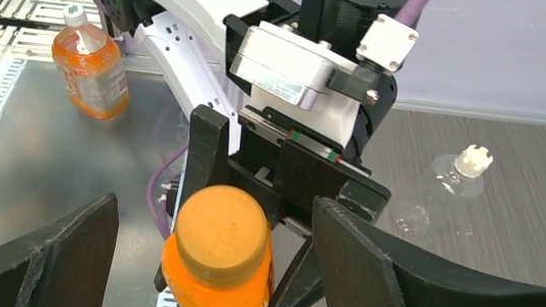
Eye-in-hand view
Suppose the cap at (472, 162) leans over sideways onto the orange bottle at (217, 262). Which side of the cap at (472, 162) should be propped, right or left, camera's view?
Left
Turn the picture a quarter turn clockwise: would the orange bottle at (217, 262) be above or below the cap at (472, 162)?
Above
